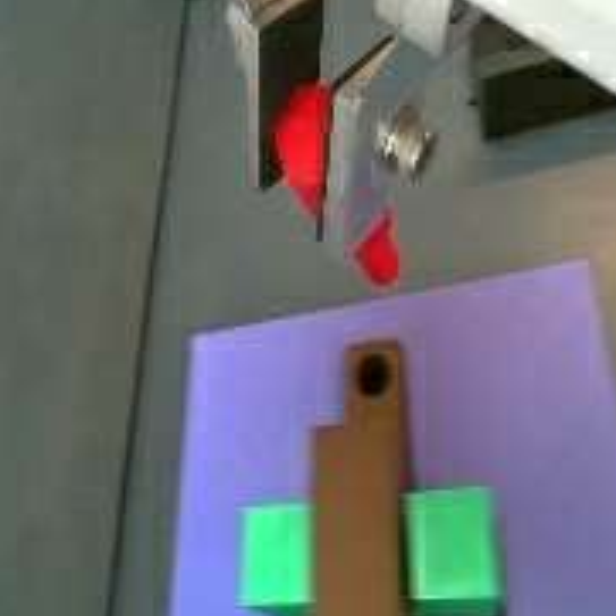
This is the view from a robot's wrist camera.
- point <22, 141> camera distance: 409 mm.
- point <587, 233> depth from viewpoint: 350 mm.
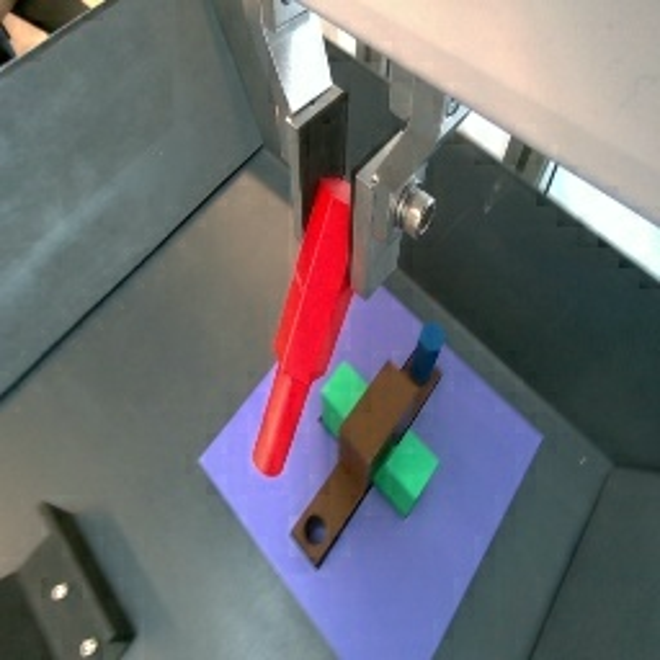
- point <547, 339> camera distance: 416 mm.
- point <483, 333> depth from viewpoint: 469 mm.
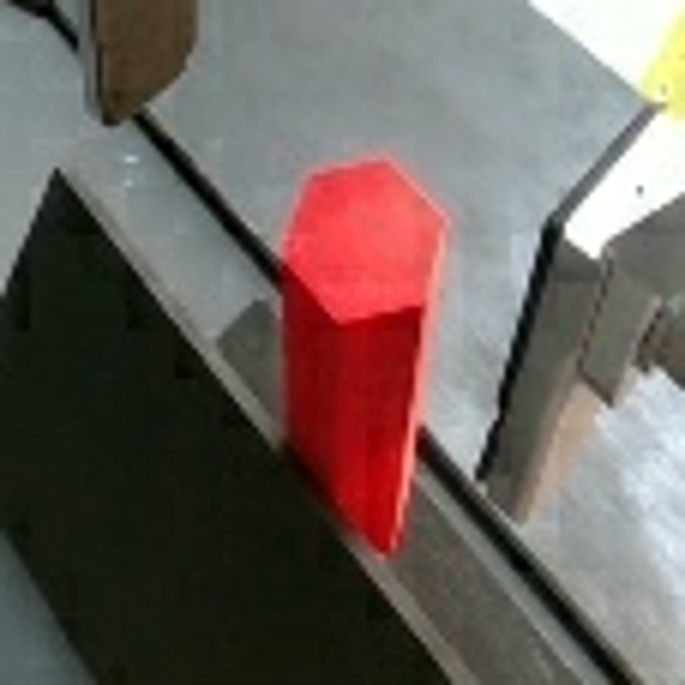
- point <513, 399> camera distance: 119 mm.
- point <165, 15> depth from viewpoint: 158 mm.
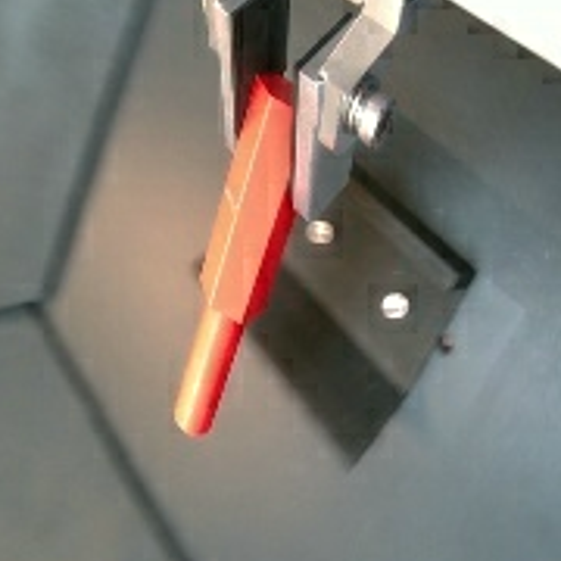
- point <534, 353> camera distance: 225 mm.
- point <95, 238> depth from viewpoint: 378 mm.
